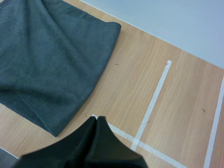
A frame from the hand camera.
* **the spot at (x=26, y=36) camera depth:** 37 cm
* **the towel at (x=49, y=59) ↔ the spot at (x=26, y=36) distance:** 10 cm
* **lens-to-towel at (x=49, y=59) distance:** 36 cm
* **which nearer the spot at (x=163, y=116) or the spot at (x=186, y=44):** the spot at (x=163, y=116)
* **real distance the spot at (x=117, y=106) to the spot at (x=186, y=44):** 29 cm
